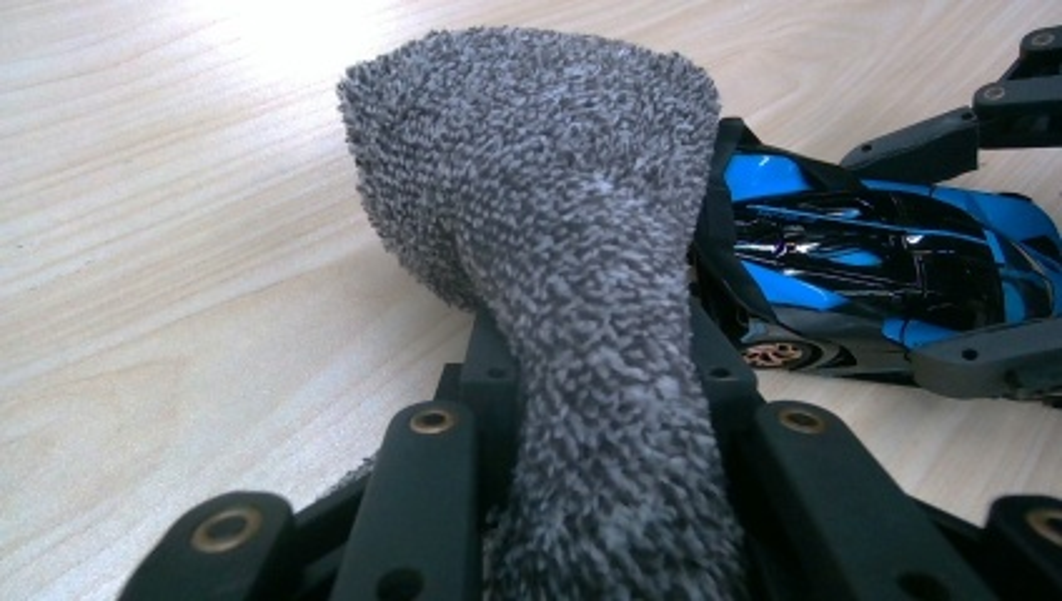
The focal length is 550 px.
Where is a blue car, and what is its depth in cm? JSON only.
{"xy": [897, 281], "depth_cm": 15.2}
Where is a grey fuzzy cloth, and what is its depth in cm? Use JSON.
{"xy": [532, 133], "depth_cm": 9.1}
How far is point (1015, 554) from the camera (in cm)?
5.5
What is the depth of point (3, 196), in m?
0.149
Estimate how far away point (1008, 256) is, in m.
0.162
